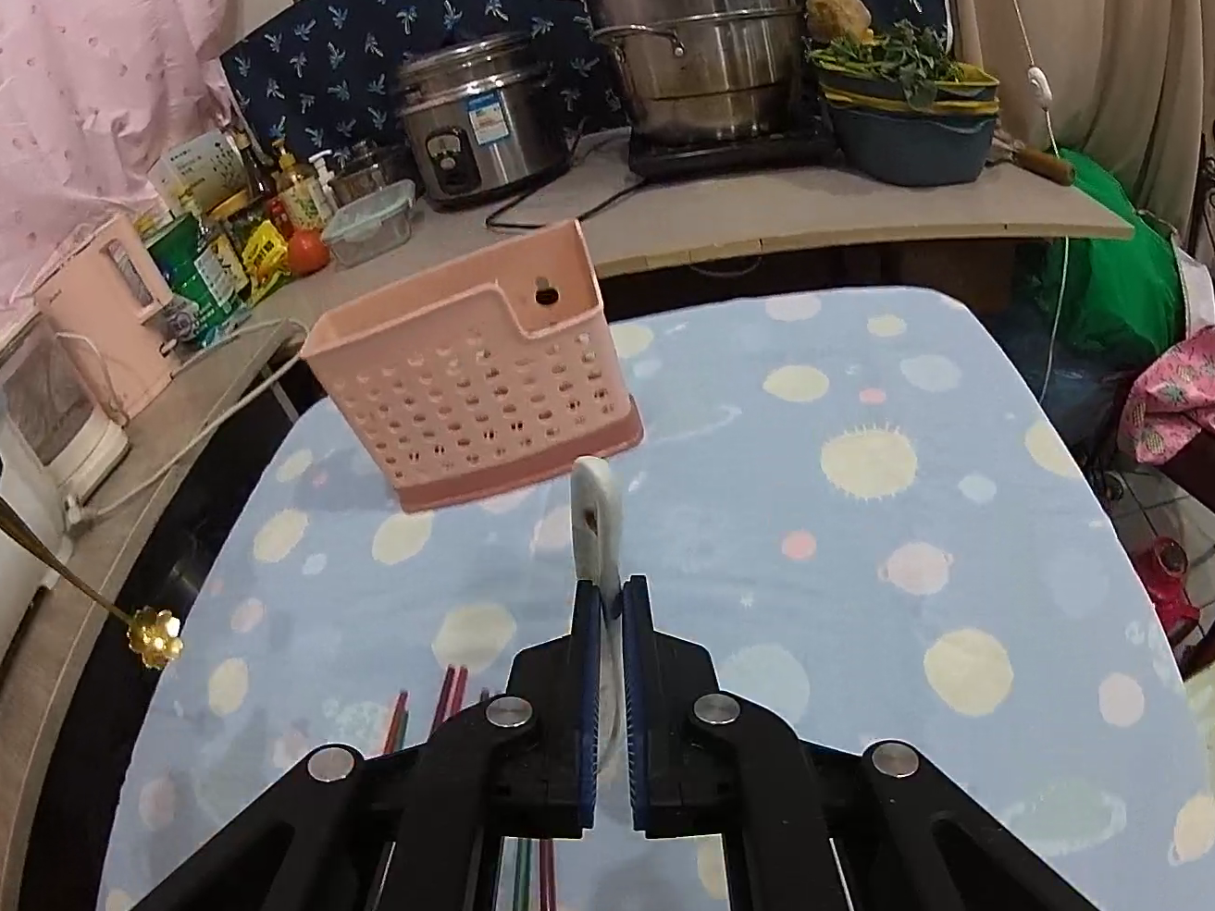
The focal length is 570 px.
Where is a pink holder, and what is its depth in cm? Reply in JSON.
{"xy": [471, 382], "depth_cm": 33.6}
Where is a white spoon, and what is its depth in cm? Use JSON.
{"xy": [593, 515], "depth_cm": 11.0}
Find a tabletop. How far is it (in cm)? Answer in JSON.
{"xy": [932, 575], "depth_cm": 26.2}
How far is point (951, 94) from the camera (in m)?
0.457
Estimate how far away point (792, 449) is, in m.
0.355
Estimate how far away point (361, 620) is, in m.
0.341
